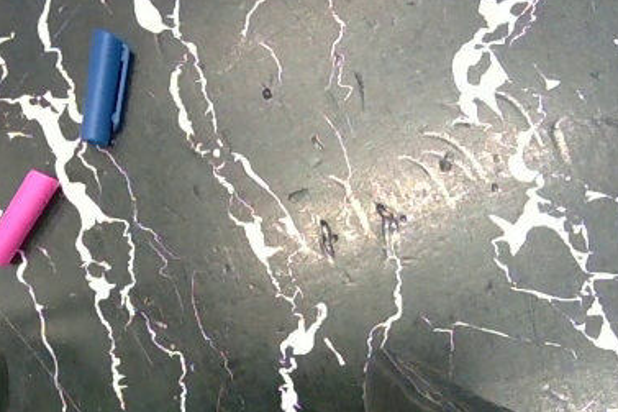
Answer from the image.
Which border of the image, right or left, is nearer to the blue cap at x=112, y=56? left
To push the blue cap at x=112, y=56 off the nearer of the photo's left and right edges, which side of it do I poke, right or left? right
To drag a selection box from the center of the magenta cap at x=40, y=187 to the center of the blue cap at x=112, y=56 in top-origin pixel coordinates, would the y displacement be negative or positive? negative
